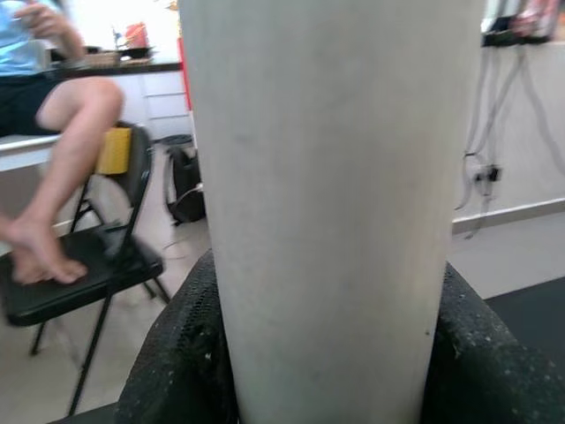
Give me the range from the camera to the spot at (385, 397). 58mm
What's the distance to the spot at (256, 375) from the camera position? 61mm
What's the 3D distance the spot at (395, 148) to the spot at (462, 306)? 32mm
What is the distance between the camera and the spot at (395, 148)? 53mm
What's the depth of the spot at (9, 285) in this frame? 797mm
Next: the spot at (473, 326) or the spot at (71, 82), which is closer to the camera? the spot at (473, 326)
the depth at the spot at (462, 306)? 63mm
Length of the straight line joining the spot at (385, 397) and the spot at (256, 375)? 22mm
